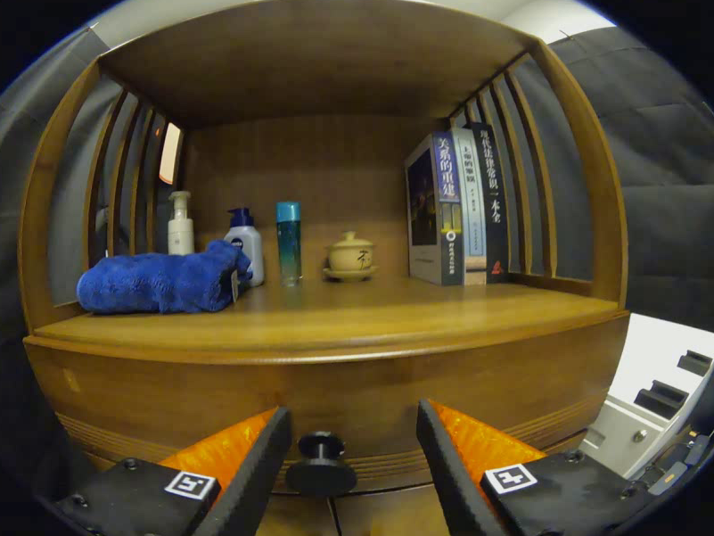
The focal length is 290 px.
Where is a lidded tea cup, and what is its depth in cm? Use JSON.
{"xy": [350, 256], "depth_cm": 43.2}
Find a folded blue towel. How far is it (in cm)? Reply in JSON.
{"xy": [161, 283], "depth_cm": 21.7}
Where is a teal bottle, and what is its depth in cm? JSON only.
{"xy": [288, 242], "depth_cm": 42.9}
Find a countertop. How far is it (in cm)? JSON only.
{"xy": [344, 321], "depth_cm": 20.5}
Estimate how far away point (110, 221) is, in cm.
26.0
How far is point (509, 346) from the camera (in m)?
0.168
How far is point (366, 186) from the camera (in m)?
0.496
